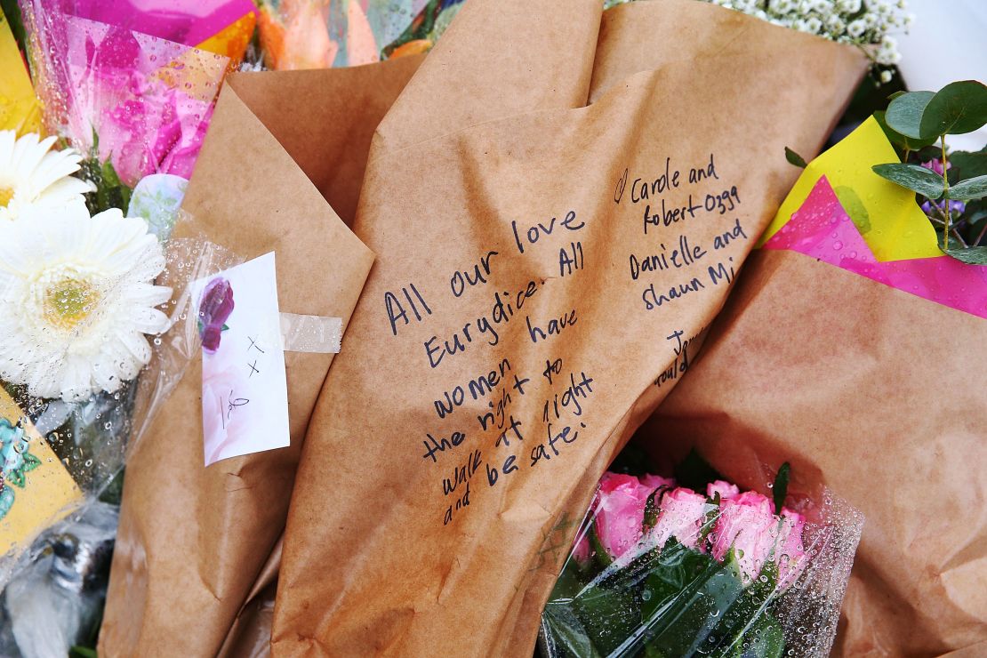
### From where this photo was taken, how far away is the pink rose at pixel [620, 512]?
A. 103 centimeters B. 52 centimeters
B. 52 centimeters

### So how far away from us is the white gift card at pixel [242, 360] in this picture?
A. 206 centimeters B. 412 centimeters C. 103 centimeters D. 52 centimeters
D. 52 centimeters

### Could you work out the distance between the pink rose at pixel [620, 512] and the green leaf at pixel [912, 178]?
A. 14 centimeters B. 24 centimeters
B. 24 centimeters

### From the camera, how far is the piece of clear tape at pixel [311, 333]?
A. 30 centimeters B. 88 centimeters C. 51 centimeters
C. 51 centimeters

### Has the green leaf at pixel [912, 178] got more than 30 centimeters of space between it and the camera?
A. No B. Yes
B. Yes

### Camera-to-pixel [975, 165] range?
A. 55 centimeters B. 14 centimeters C. 7 centimeters D. 28 centimeters
A. 55 centimeters

### Please determine how far apart the piece of clear tape at pixel [311, 333] and the white gift card at pixel [242, 360] are.
A. 17 centimeters B. 11 centimeters C. 4 centimeters D. 7 centimeters
C. 4 centimeters

### What's the length of the vector from pixel [111, 171] to pixel [516, 347]?
A. 39 centimeters B. 82 centimeters C. 57 centimeters D. 27 centimeters
D. 27 centimeters

